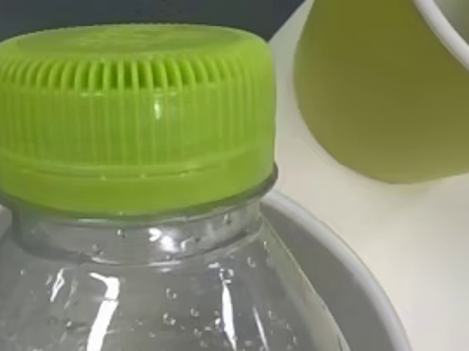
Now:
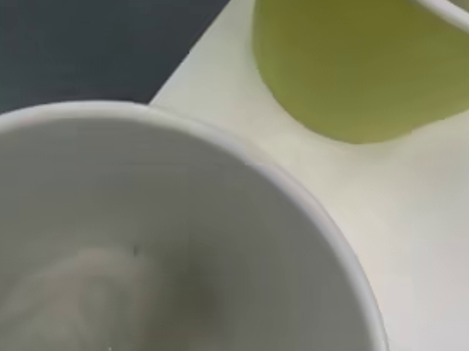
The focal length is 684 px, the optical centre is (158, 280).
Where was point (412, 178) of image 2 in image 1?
[443, 220]
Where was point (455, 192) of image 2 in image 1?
out of view
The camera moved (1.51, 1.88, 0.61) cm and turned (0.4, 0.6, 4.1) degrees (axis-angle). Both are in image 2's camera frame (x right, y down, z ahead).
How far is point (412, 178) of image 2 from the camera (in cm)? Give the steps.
Match in image 1: (443, 220)
Lens distortion: small
With the camera's turn undone = (443, 220) rotated by (-0.4, -0.6, -4.1) degrees = (430, 205)
Disparity in y = 205 - 178 = 27 px
Pixels from centre = 205 - 280 = -75 px
Depth = (focal length · move down - pixels from centre · move ahead) / disparity = (684 · 1.88 - (-75) · 0.61) / 27 = (1285.92 - (-45.75)) / 27 = 1331.67 / 27 = 49.3 cm
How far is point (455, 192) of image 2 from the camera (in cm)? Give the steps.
Match in image 1: out of view, so can't triangulate
Estimated depth ≈ 49.1 cm
